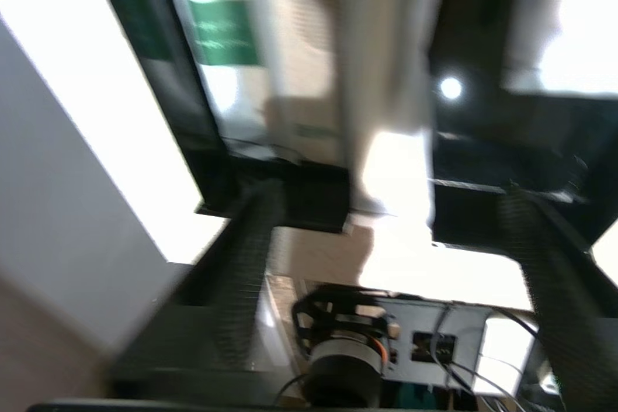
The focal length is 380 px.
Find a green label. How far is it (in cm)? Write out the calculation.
Position in the image: (227, 47)
Edge pixels: (196, 36), (251, 29)
Size in pixels = √((251 - 196)² + (36 - 29)²) = 55 px
Actual size ≈ 2.4 cm
Depth = focal length × actual size / size in pixels = 380 × 2.4 / 55 = 16.6 cm
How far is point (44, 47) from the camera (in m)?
0.203
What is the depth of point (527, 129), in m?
0.183
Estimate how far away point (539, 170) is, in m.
0.201
